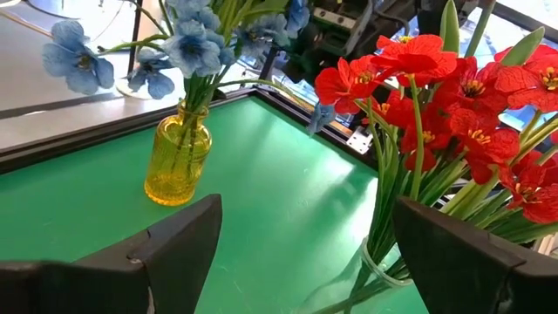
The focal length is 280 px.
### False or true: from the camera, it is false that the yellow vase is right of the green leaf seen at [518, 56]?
true

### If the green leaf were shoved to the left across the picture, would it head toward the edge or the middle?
the middle

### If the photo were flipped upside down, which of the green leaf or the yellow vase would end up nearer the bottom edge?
the green leaf

